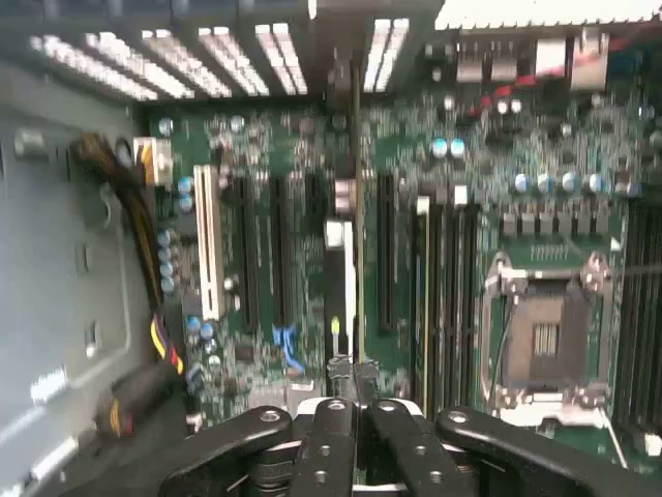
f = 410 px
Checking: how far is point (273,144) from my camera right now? 235mm.
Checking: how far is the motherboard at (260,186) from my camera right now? 239mm.
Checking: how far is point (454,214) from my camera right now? 228mm.
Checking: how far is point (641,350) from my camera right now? 241mm.
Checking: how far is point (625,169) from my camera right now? 229mm.
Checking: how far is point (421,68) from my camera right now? 216mm.
